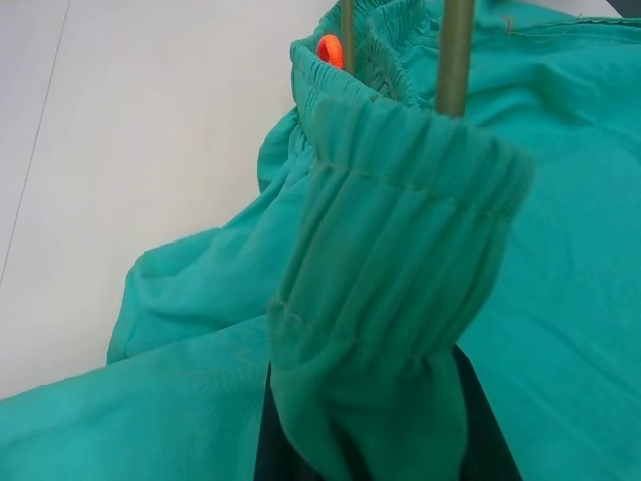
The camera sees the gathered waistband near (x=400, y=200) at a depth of 5.9 cm.
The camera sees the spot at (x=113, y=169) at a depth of 24.2 cm.
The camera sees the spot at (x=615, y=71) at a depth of 16.6 cm.
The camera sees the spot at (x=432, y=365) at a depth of 6.1 cm.
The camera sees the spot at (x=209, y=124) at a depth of 24.1 cm.
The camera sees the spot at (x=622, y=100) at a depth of 16.6 cm.
